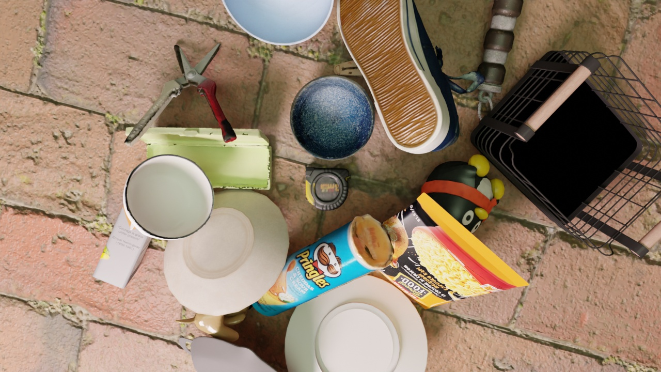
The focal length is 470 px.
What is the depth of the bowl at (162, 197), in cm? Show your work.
Edge pixels: (122, 197), (214, 197)
Actual size ≈ 12.4 cm
Apparent size = 214 − 122 = 92 px
Distance from the camera = focal length × actual size / apparent size = 470 × 12.4 / 92 = 63.3 cm
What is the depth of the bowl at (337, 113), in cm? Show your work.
Edge pixels: (290, 117), (374, 117)
Actual size ≈ 11.8 cm
Apparent size = 374 − 290 = 84 px
Distance from the camera = focal length × actual size / apparent size = 470 × 11.8 / 84 = 66.0 cm
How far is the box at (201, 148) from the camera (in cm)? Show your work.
Edge pixels: (146, 156), (271, 159)
Actual size ≈ 18.0 cm
Apparent size = √((271 − 146)² + (159 − 156)²) = 125 px
Distance from the camera = focal length × actual size / apparent size = 470 × 18.0 / 125 = 67.7 cm
